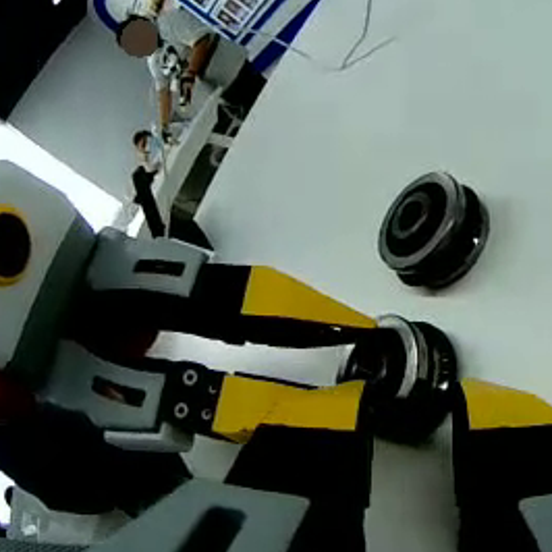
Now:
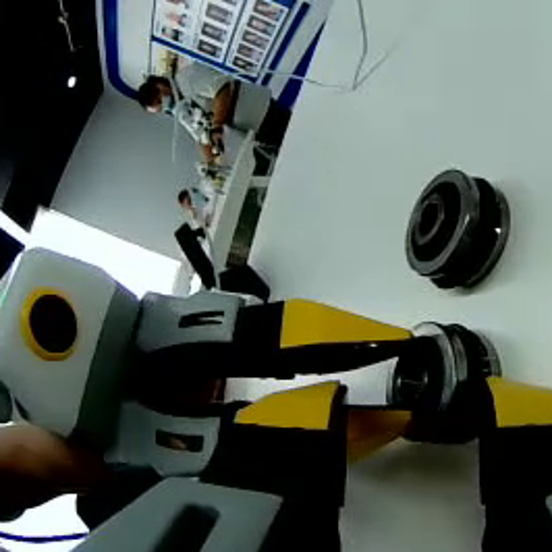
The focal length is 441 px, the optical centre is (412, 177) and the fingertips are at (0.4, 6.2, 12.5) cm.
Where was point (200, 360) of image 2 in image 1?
[150, 309]
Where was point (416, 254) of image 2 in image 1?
[389, 246]
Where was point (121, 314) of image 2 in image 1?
[75, 246]
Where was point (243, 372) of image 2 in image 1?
[191, 329]
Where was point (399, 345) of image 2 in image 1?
[361, 333]
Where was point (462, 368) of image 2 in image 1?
[424, 366]
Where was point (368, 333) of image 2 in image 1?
[334, 315]
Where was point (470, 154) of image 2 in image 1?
[457, 160]
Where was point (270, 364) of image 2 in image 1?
[224, 327]
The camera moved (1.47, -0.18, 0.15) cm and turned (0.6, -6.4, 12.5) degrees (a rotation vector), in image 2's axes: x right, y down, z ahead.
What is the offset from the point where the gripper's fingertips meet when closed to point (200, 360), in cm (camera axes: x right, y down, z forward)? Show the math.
Match in image 1: (150, 309)
Lens distortion: significant, but it mostly cancels in the depth
With the camera's turn undone = (150, 309) rotated by (-0.6, 6.4, -12.5) degrees = (244, 353)
Parallax in x = 244 - 200 = 44 px
Pixels from centre = 244 - 412 = -168 px
Depth = (focal length × move right - pixels from centre × move ahead) / parallax = (441 × 1.47 - (-168) × 0.15) / 44 = (648.27 - (-25.2)) / 44 = 673.47 / 44 = 15.3 cm
Right of the camera ≈ -8.6 cm
Down from the camera ≈ 7.4 cm
Offset = (right, down, depth) - fingertips = (-8.6, 7.4, 15.3) - (0.4, 6.2, 12.5) = (-9.0, 1.2, 2.8) cm
Between the fingers? no
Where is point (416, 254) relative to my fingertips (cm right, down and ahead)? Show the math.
Match in image 1: (389, 246)
Lens distortion: small
With the camera's turn undone = (389, 246) rotated by (-0.6, 6.4, -12.5) degrees = (454, 249)
Parallax in x = 454 - 416 = 38 px
Pixels from centre = 454 - 412 = 42 px
Depth = (focal length × move right - pixels from centre × move ahead) / parallax = (441 × 1.47 - 42 × 0.15) / 38 = (648.27 - 6.3) / 38 = 641.97 / 38 = 16.9 cm
Right of the camera = (x - centre x) × depth / focal length = (416 - 412) × 16.9 / 441 = 0.2 cm
Down from the camera = (y - centre y) × depth / focal length = (254 - 177) × 16.9 / 441 = 3.0 cm
Offset = (right, down, depth) - fingertips = (0.2, 3.0, 16.9) - (0.4, 6.2, 12.5) = (-0.2, -3.2, 4.4) cm
Between the fingers? no
